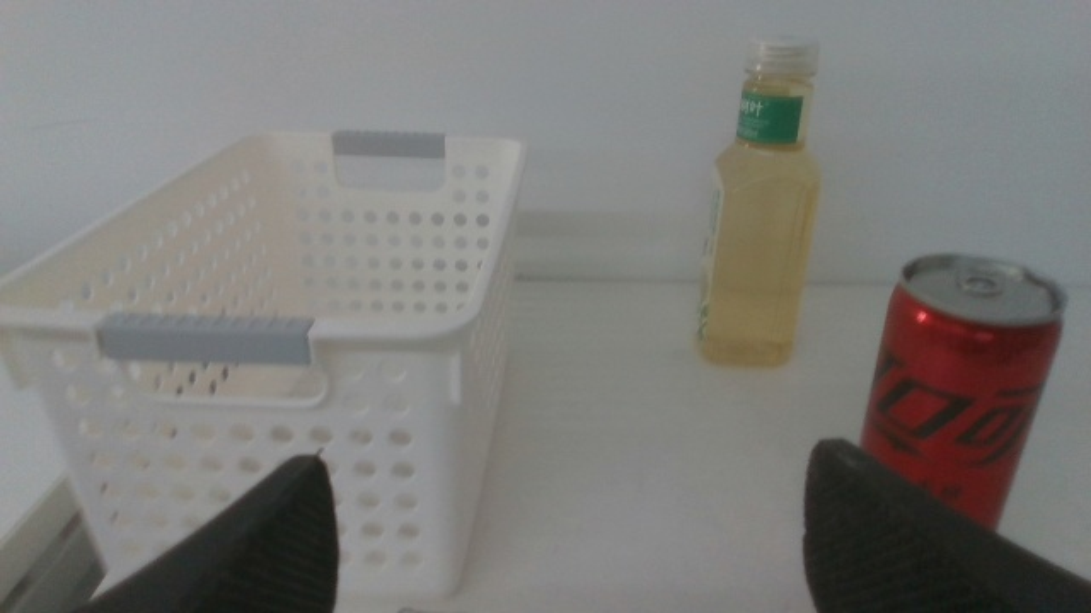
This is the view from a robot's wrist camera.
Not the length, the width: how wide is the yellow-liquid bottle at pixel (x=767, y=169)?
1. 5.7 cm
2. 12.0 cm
1. 5.7 cm
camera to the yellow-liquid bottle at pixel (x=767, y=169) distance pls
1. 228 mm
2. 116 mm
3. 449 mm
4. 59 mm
3. 449 mm
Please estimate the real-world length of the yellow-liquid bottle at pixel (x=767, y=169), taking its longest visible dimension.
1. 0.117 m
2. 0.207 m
2. 0.207 m
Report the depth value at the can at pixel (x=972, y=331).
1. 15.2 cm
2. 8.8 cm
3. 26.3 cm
3. 26.3 cm
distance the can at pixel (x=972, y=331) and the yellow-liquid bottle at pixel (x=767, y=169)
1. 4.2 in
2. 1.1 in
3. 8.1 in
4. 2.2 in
3. 8.1 in
